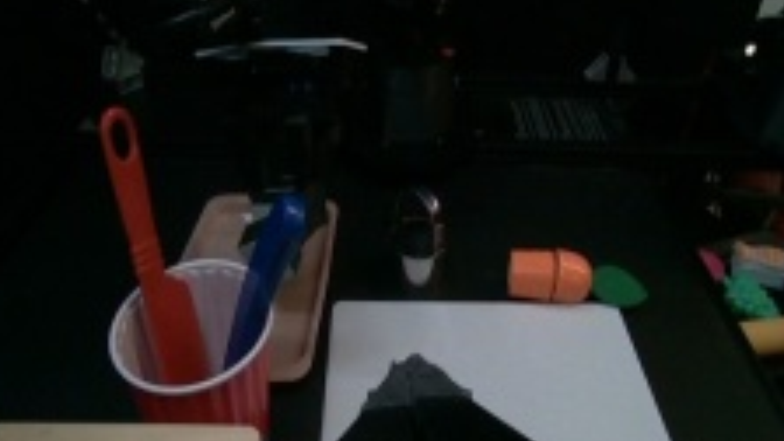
<question>After a horizontal flip of this frame, like a selfie preview, where would the orange toy at [551, 274] appear: left or right?
[A] left
[B] right</question>
<answer>[A] left</answer>
<question>If this photo were mirrored horizontally, which would appear on the left, the orange toy at [551, 274] or the red knife at [124, 183]?
[A] the red knife
[B] the orange toy</question>
<answer>[B] the orange toy</answer>
<question>If a fog effect that thickens with distance were added to this image, which of the green toy at [614, 288] or the red knife at [124, 183] would look more washed out?
[A] the red knife
[B] the green toy</question>
<answer>[B] the green toy</answer>
<question>If a person described the green toy at [614, 288] as being to the left of the red knife at [124, 183] here, did they get it right?
[A] yes
[B] no</question>
<answer>[B] no</answer>
<question>If the robot collected items in top-down order as shown in the photo, which of the red knife at [124, 183] or the orange toy at [551, 274] would be collected later?
[A] the red knife
[B] the orange toy</question>
<answer>[B] the orange toy</answer>
<question>With a depth crop keeping only points closer than some threshold, which of the orange toy at [551, 274] or the red knife at [124, 183] could be kept while the other is removed?
[A] the orange toy
[B] the red knife</question>
<answer>[B] the red knife</answer>
